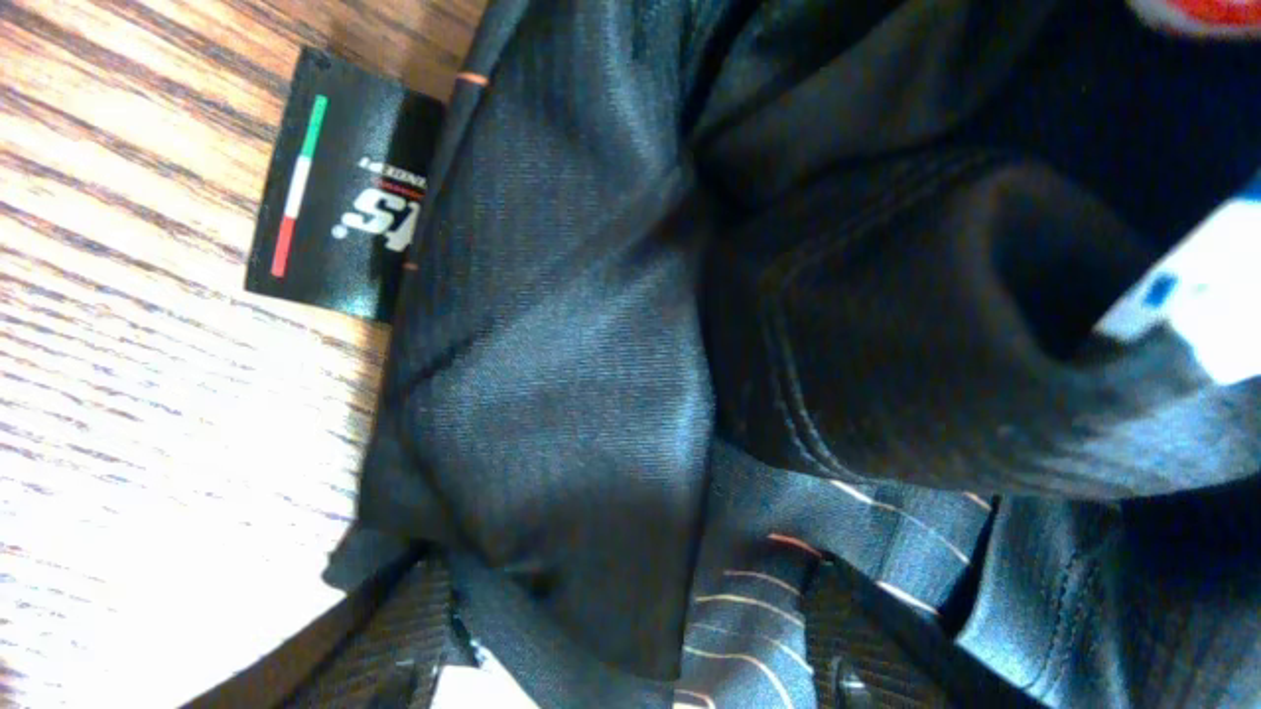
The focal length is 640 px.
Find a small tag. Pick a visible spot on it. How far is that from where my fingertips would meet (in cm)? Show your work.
Where the fingertips would meet: pixel (626, 582), depth ≈ 9.5 cm
Small tag: pixel (343, 193), depth ≈ 8.3 cm
Forward = object depth - fingertip depth = 8.3 - 9.5 = -1.2 cm
Right of the fingertips ≈ -3.7 cm
Down from the fingertips ≈ -5.5 cm
Distance = sqrt(forward^2 + right^2 + down^2) = sqrt((-1.2)^2 + (-3.7)^2 + (-5.5)^2) = 6.7 cm
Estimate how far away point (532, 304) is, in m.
0.081
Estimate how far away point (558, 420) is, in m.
0.085
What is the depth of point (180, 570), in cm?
9.3
